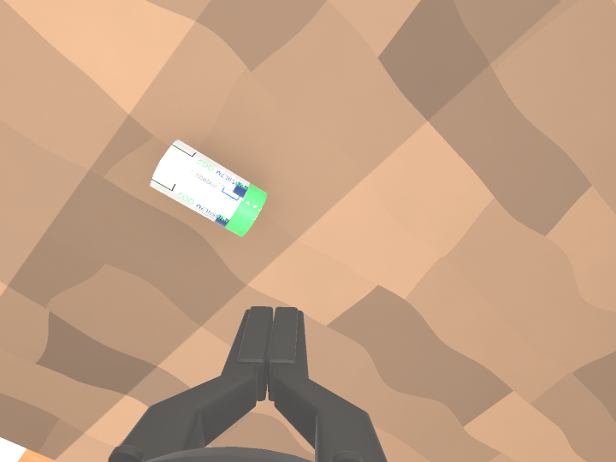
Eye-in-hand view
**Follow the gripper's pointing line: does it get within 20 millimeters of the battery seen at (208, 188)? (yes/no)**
no

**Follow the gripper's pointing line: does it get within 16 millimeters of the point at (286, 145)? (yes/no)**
no

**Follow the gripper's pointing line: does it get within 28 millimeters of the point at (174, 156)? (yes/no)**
no

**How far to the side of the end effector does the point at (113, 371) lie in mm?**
left 119

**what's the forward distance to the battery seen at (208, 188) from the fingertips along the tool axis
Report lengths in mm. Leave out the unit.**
66

